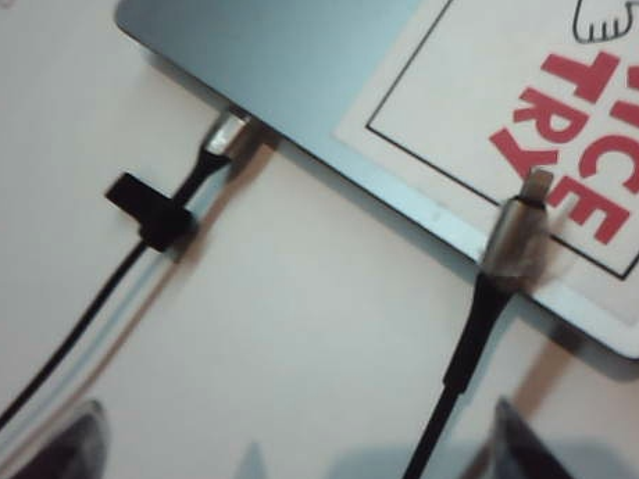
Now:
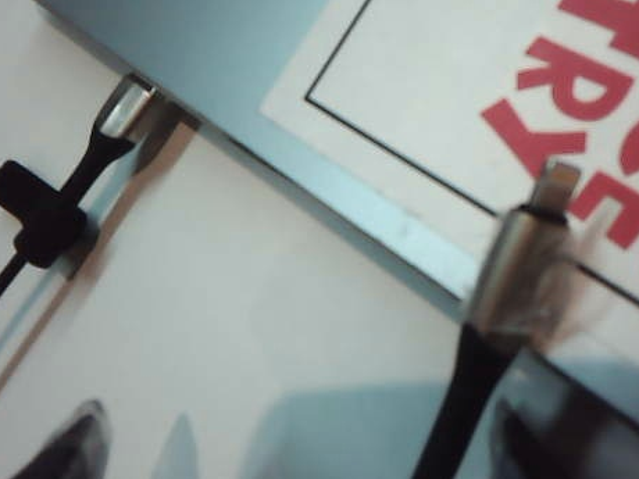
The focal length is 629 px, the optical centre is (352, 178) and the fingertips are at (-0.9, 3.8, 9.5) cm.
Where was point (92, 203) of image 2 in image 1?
[195, 205]
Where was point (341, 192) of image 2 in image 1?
[392, 191]
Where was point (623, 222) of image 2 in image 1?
[580, 208]
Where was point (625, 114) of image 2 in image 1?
[583, 139]
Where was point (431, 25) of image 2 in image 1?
[455, 78]
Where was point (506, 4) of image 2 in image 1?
[506, 65]
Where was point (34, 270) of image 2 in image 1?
[150, 254]
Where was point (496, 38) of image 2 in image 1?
[499, 87]
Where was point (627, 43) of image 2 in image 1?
[585, 92]
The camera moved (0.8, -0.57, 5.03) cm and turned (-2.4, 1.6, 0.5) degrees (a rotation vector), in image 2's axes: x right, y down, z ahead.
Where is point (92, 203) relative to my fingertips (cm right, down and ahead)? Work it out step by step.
In image 1: (195, 205)
Lens distortion: small
Corrected for the turn = (195, 205) rotated by (2.4, -1.6, -0.5) degrees = (176, 180)
Shift in x = 176 - 92 = 84 px
Pixels from centre = 176 - 352 = -176 px
Depth = (focal length × move right - pixels from centre × move ahead) / shift = (629 × 0.8 - (-176) × 5.03) / 84 = (503.2 - (-885.28)) / 84 = 1388.48 / 84 = 16.5 cm
Right of the camera = (x - centre x) × depth / focal length = (92 - 352) × 16.5 / 629 = -6.8 cm
Down from the camera = (y - centre y) × depth / focal length = (203 - 178) × 16.5 / 629 = 0.7 cm
Offset = (right, down, depth) - fingertips = (-6.8, 0.7, 16.5) - (-0.9, 3.8, 9.5) = (-5.9, -3.1, 7.0) cm
Between the fingers? no
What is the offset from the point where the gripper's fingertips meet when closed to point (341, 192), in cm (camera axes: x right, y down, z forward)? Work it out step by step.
In image 1: (392, 191)
Lens distortion: small
Corrected for the turn = (392, 191) rotated by (2.4, -1.6, -0.5) degrees = (374, 164)
Shift in x = 374 - 341 = 33 px
Pixels from centre = 374 - 352 = 22 px
Depth = (focal length × move right - pixels from centre × move ahead) / shift = (629 × 0.8 - 22 × 5.03) / 33 = (503.2 - 110.66) / 33 = 392.54 / 33 = 11.9 cm
Right of the camera = (x - centre x) × depth / focal length = (341 - 352) × 11.9 / 629 = -0.2 cm
Down from the camera = (y - centre y) × depth / focal length = (192 - 178) × 11.9 / 629 = 0.3 cm
Offset = (right, down, depth) - fingertips = (-0.2, 0.3, 11.9) - (-0.9, 3.8, 9.5) = (0.7, -3.5, 2.4) cm
Between the fingers? no
